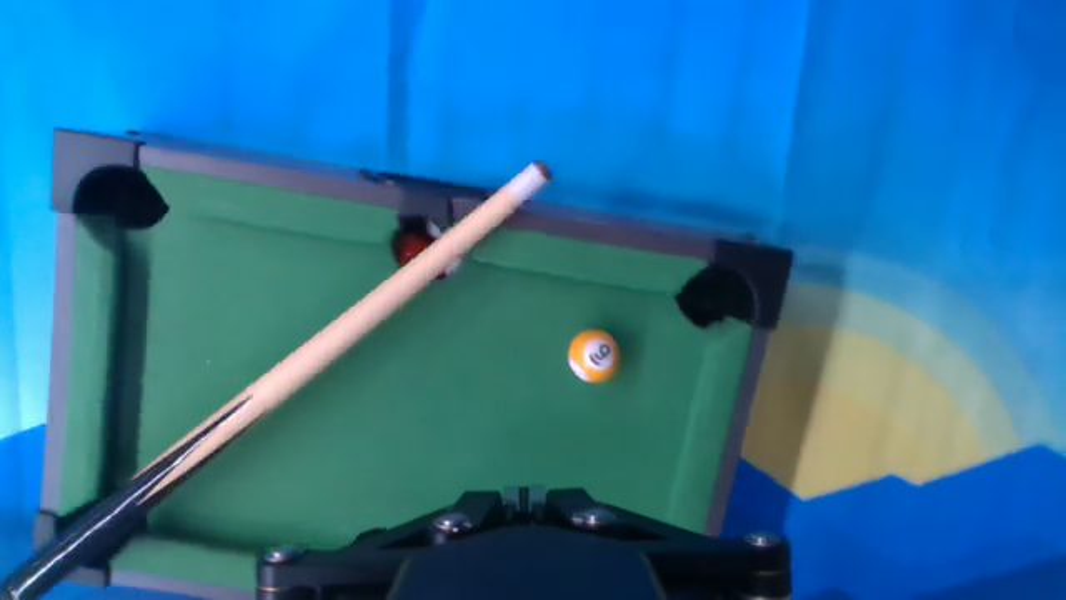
The pool ball near column 593, row 349 width?
Answer: 2.4 cm.
